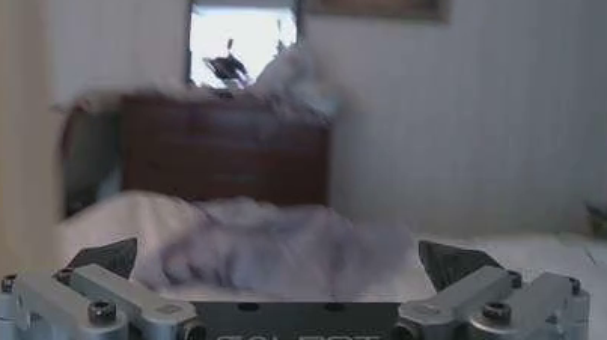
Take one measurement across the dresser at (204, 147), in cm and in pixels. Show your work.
Actual size ≈ 112.3 cm
Opposite edges: (123, 142), (328, 156)
Size in pixels = √((328 - 123)² + (156 - 142)²) = 205 px
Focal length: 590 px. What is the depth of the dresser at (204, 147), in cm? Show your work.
Depth = focal length × actual size / size in pixels = 590 × 112.3 / 205 = 323.2 cm
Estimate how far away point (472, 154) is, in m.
3.41
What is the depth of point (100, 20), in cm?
377.6
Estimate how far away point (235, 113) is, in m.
3.15
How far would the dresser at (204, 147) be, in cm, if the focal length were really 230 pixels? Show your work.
Depth = focal length × actual size / size in pixels = 230 × 112.3 / 205 = 126.0 cm
